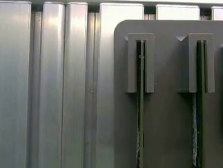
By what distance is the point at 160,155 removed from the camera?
0.18 metres

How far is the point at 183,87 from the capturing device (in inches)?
6.74

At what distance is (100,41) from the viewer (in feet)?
0.62

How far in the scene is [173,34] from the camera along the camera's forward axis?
0.18m

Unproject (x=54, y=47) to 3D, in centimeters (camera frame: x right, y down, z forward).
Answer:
(-4.0, -2.5, 19.3)

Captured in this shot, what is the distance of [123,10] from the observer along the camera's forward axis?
0.19m

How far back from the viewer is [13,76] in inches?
7.58

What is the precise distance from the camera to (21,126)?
191 mm

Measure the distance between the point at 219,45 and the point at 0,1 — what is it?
0.16m

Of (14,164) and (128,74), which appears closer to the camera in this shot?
(128,74)

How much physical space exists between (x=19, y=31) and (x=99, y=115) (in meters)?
0.08

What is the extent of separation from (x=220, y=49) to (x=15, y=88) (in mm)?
143

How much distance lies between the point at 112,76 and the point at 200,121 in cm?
6.5

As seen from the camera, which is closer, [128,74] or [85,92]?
[128,74]

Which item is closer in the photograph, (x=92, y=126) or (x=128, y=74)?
(x=128, y=74)

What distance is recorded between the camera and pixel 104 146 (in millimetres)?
186

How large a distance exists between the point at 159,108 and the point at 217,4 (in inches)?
3.39

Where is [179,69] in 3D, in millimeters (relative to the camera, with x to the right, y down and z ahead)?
(46, -10, 181)

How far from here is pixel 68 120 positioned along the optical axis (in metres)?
0.19

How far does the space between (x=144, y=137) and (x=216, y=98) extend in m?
0.05

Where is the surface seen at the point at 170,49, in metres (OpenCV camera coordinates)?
(0.040, -0.023, 0.182)
